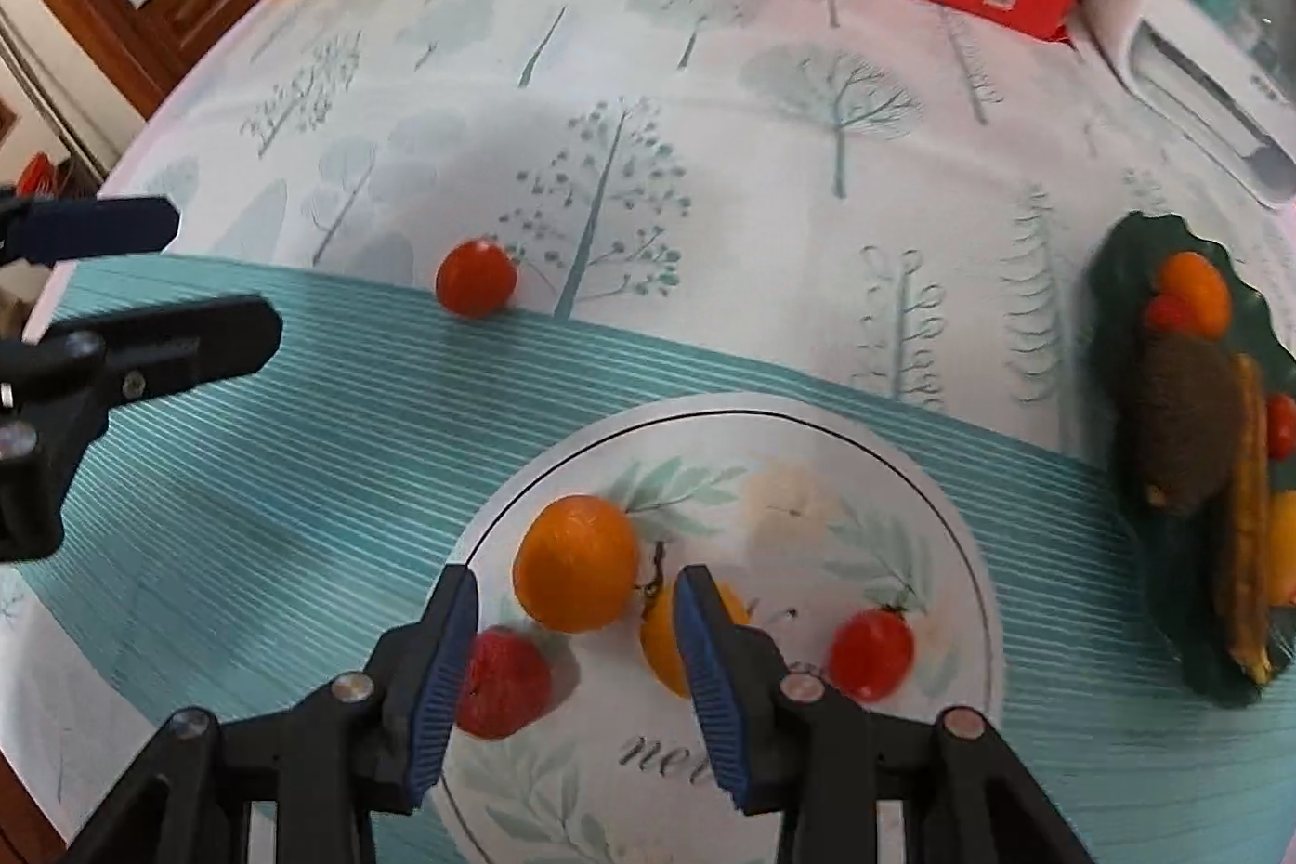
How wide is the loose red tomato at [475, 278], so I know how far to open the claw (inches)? 1.2 inches
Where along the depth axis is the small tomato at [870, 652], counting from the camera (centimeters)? 13.8 centimeters
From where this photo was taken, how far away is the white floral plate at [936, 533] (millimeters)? 163 millimeters
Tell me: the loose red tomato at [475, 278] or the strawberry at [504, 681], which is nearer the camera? The strawberry
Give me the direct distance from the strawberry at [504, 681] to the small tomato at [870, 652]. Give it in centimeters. 10.5 centimeters
